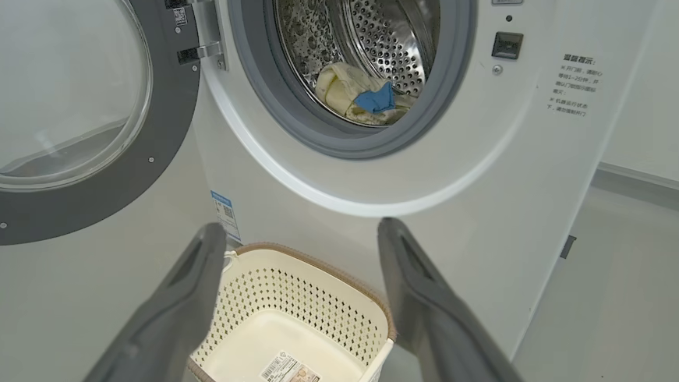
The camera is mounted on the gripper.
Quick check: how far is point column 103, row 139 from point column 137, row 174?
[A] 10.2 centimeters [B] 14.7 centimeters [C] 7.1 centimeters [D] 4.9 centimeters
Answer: [C] 7.1 centimeters
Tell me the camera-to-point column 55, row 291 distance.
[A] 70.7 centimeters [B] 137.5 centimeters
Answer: [A] 70.7 centimeters
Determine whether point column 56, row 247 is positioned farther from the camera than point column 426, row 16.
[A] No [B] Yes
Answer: [B] Yes
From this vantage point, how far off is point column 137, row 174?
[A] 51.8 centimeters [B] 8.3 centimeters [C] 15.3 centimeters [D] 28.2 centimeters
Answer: [A] 51.8 centimeters
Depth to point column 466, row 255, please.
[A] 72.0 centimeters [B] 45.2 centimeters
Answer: [B] 45.2 centimeters
